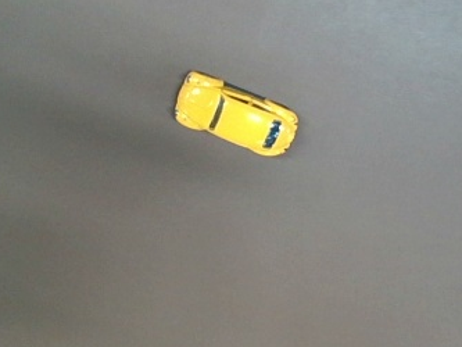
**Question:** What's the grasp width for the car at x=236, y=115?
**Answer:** 4.3 cm

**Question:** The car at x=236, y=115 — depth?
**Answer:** 43.0 cm

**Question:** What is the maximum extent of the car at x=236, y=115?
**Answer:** 10.1 cm

